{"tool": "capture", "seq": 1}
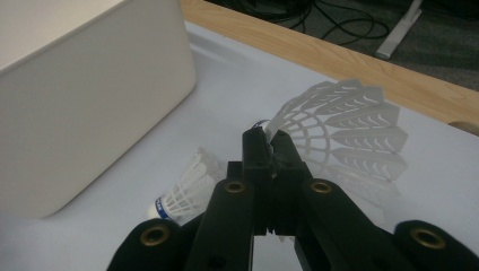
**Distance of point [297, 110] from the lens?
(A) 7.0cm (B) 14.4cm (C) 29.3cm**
B

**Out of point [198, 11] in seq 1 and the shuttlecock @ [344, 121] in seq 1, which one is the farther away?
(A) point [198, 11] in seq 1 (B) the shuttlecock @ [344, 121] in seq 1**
A

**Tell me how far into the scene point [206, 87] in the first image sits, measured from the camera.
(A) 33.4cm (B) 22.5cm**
A

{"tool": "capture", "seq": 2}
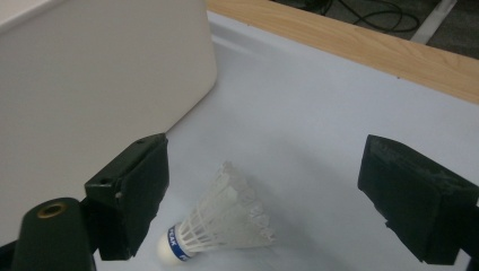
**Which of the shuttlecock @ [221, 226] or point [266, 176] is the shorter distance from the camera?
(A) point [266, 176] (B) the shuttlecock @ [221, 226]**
B

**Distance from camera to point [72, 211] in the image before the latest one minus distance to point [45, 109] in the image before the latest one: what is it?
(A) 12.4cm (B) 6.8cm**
B

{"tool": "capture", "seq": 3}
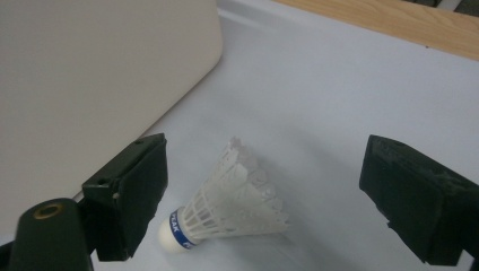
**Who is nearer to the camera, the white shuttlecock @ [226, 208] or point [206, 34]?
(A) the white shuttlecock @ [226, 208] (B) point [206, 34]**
A

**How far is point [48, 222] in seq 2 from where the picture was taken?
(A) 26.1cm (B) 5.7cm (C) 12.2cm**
B

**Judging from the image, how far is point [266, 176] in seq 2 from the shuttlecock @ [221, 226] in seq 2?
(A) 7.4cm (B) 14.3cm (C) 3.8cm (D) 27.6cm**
A

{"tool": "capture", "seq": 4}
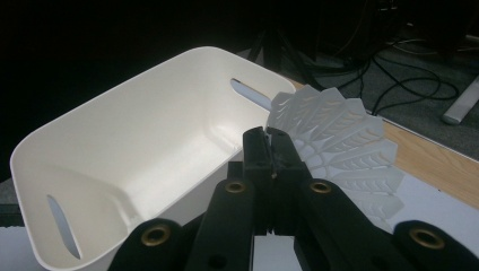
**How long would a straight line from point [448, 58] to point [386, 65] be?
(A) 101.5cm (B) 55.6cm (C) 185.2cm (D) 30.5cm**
D

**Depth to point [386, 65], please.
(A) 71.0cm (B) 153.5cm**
B

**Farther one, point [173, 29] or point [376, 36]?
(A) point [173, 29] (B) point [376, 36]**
B

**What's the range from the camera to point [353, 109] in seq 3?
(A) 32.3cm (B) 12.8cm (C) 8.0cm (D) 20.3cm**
D

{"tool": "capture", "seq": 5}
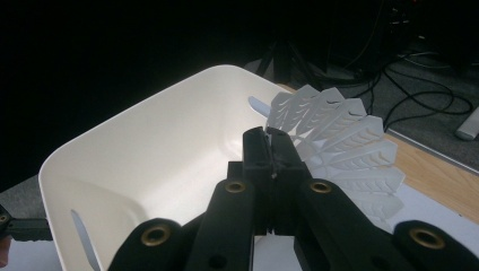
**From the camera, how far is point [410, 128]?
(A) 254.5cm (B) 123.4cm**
B

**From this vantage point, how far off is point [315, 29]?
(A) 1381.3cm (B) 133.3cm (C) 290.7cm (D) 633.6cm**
B

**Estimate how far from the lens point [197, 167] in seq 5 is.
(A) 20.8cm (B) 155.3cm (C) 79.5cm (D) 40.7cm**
D

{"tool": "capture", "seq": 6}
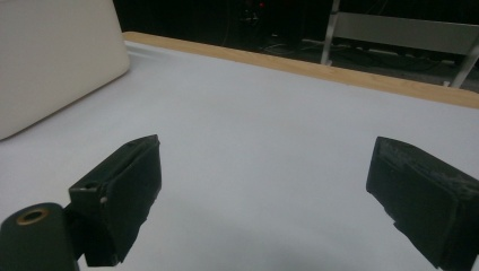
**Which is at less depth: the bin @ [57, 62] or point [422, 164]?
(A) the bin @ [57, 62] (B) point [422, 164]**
B

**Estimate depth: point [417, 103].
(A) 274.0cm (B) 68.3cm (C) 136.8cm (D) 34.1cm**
D

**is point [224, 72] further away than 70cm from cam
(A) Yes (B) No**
B

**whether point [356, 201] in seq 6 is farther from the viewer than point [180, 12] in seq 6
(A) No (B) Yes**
A

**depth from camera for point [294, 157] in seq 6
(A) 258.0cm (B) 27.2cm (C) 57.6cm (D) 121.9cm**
B

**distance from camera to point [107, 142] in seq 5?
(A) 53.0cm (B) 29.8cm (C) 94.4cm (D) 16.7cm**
B

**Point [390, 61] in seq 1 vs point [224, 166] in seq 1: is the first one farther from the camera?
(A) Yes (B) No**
A

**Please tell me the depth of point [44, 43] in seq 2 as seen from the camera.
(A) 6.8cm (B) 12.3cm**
B

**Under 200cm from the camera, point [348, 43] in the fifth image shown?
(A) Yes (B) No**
A

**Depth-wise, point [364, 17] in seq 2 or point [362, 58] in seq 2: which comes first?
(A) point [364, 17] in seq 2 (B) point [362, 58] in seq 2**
B

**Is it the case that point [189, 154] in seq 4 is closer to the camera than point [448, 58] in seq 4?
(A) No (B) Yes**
B

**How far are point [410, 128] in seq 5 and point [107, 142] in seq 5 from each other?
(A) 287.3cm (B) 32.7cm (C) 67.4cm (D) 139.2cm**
D

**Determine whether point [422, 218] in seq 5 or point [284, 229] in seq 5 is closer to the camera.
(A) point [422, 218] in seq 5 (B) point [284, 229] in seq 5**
B

